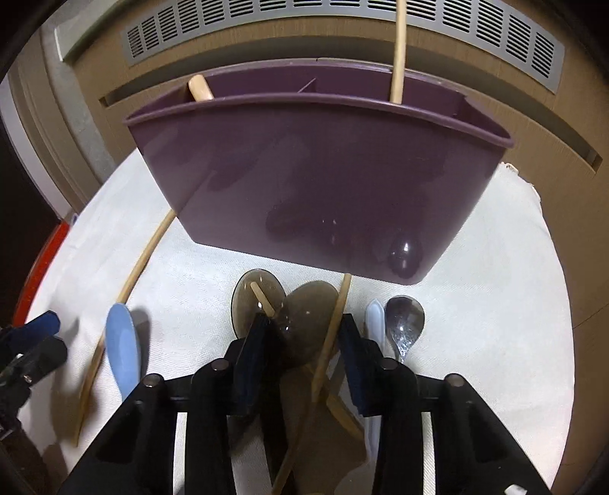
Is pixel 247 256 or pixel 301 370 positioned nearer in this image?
pixel 301 370

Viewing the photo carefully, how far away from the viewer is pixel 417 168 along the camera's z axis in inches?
2.85

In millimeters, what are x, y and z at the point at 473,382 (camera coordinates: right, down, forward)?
(103, 75, 99)

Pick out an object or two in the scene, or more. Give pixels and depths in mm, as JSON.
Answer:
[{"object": "dark translucent spoon", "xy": [310, 305], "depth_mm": 123}, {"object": "purple caddy", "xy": [324, 179], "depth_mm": 89}]

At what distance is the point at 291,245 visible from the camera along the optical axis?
5.29 inches

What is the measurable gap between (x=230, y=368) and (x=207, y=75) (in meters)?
0.178

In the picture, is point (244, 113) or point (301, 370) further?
point (301, 370)

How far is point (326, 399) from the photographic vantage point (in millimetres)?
104

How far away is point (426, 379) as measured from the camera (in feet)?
0.229

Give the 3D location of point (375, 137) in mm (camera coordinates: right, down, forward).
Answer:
(24, -40, 67)

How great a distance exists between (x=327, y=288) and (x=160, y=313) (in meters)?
0.113

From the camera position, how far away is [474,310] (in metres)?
0.124

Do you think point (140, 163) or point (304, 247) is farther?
point (140, 163)

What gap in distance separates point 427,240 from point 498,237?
0.123 metres

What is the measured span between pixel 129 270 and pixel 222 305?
9.6 centimetres

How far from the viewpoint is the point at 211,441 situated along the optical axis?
0.145ft

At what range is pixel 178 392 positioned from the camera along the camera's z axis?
65 millimetres

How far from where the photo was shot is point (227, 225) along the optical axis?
0.134 m
